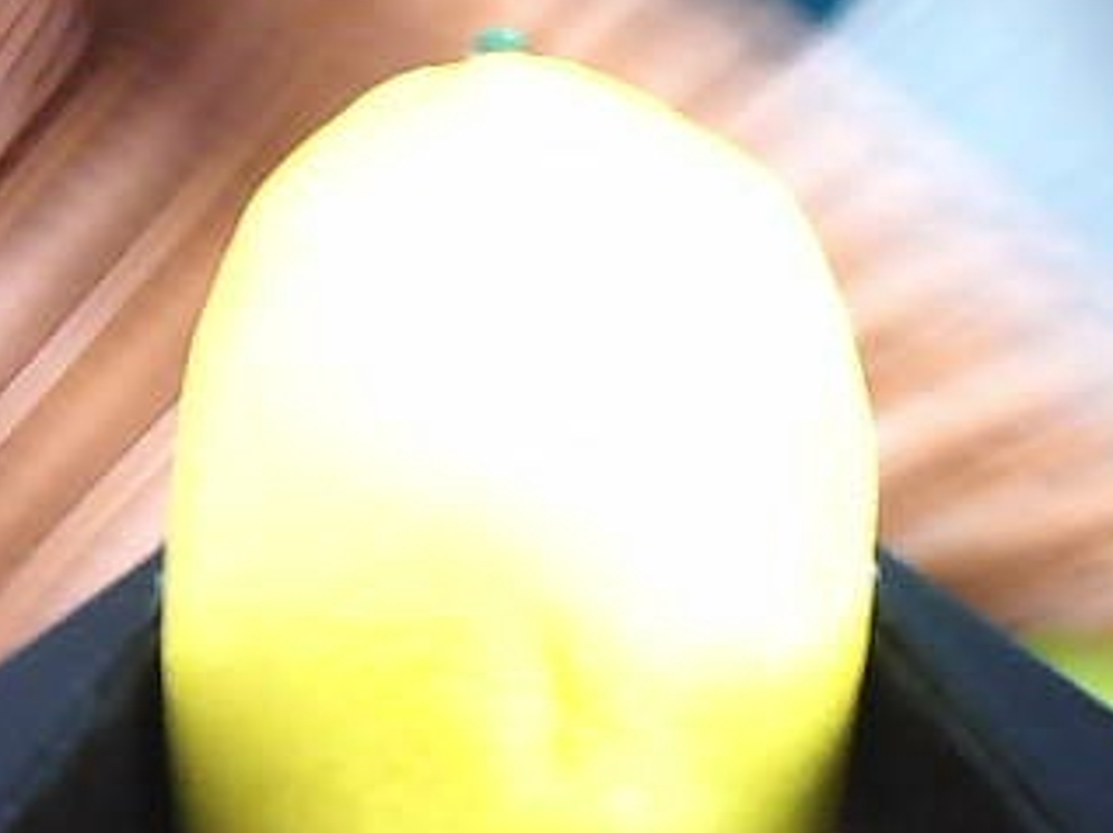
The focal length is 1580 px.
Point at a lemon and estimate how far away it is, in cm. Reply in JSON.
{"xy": [523, 523], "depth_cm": 9.6}
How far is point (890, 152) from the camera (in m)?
0.284
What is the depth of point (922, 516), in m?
0.245
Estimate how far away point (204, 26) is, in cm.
26.1
